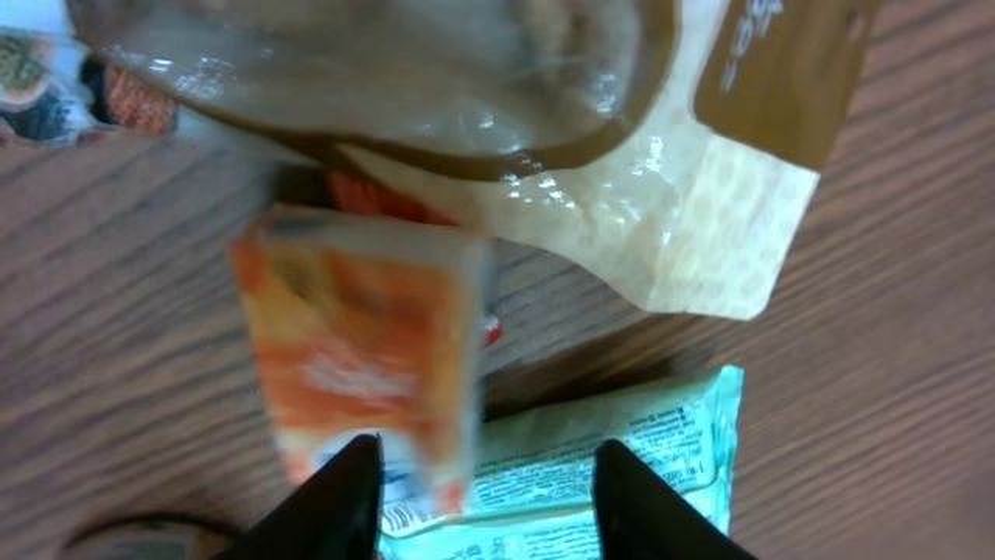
The arm's lateral step to align the jaws with the orange pack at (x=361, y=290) is 26 mm to the left.
In the pointing direction, the distance still to close between the jaws and the orange pack is 18 mm.
